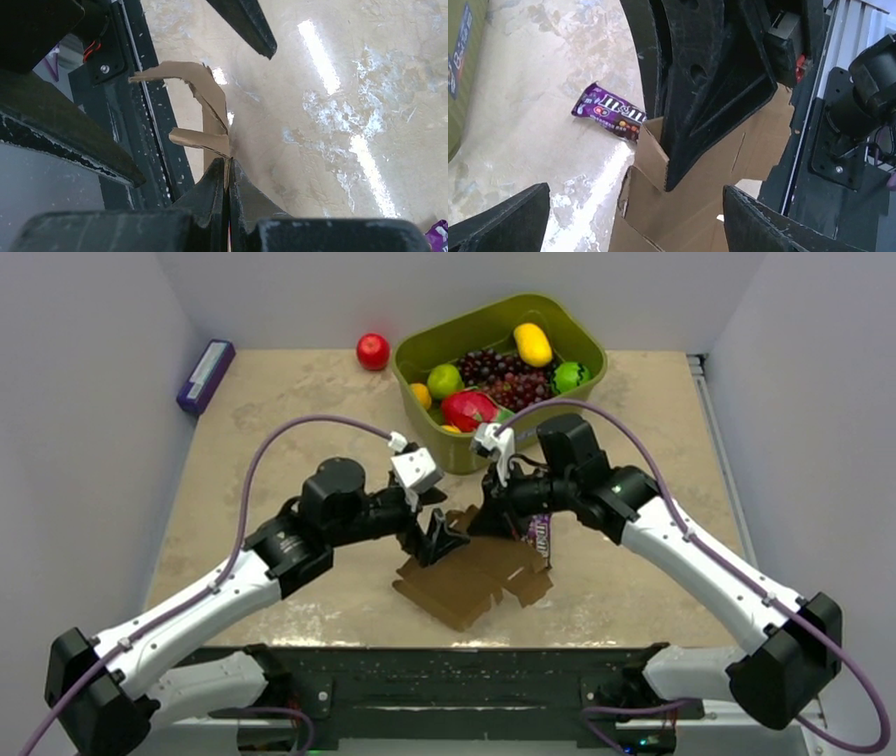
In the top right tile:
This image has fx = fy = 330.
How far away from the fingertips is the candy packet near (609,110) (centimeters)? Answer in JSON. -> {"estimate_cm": 27.4}
